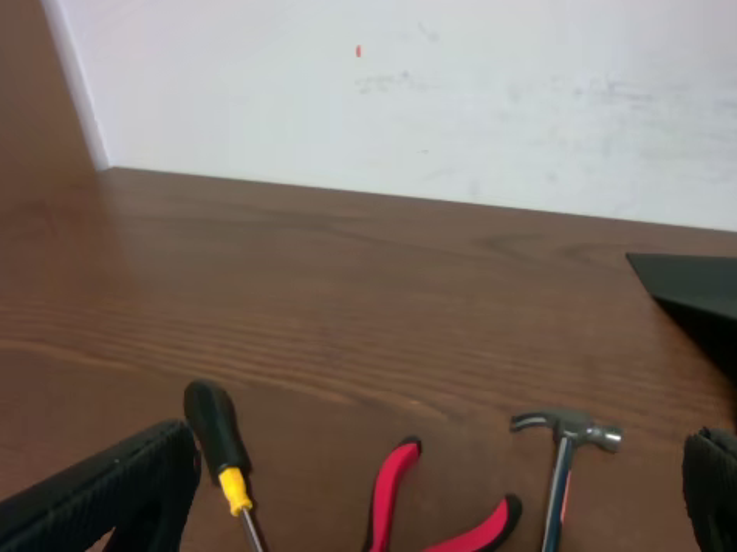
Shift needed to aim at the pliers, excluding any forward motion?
1 inch right, 6 inches down
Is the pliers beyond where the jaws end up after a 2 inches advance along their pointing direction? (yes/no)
yes
